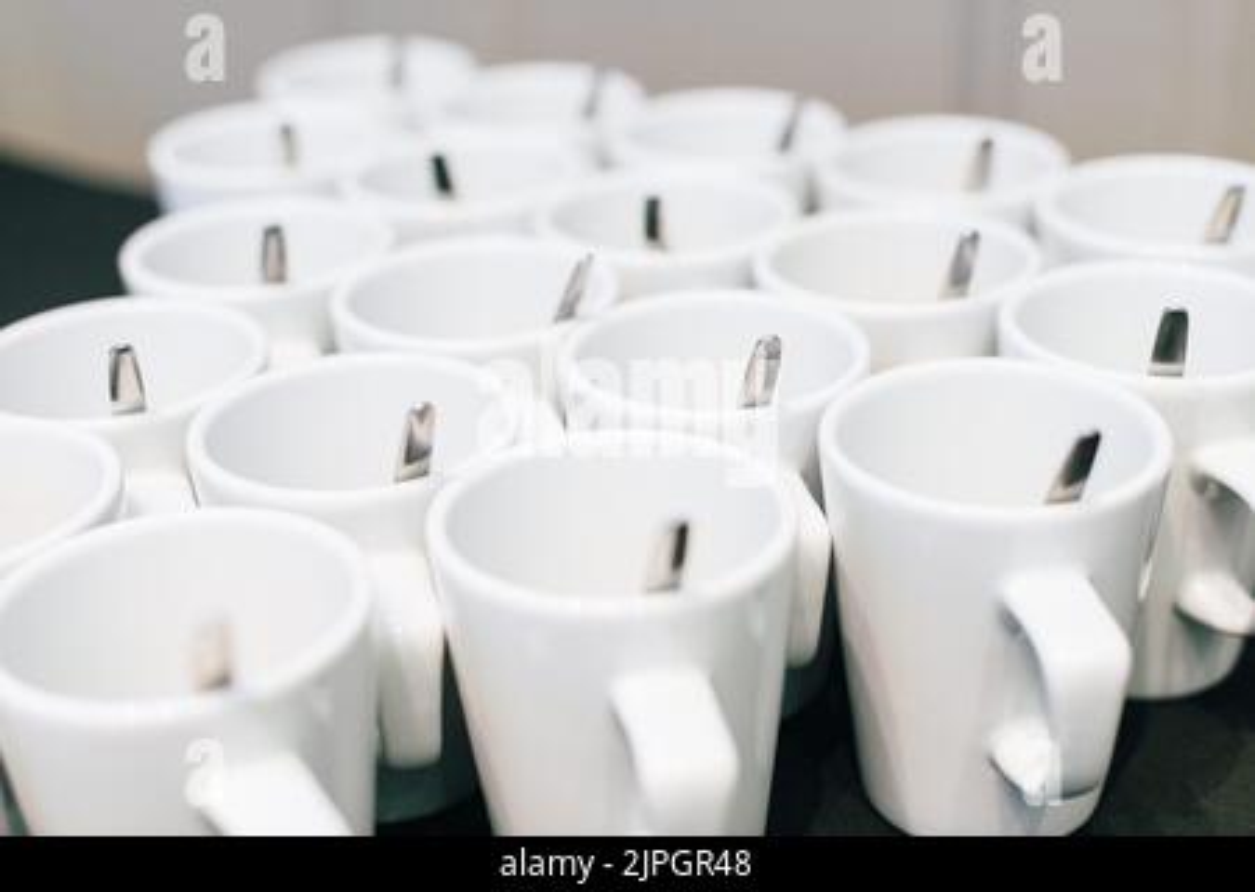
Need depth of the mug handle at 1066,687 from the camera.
552 millimeters
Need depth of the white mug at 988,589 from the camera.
577 millimeters
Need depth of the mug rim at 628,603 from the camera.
540 millimeters
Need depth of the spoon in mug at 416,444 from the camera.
630 millimeters
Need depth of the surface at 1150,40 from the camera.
844 millimeters
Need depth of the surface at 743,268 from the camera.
744 millimeters
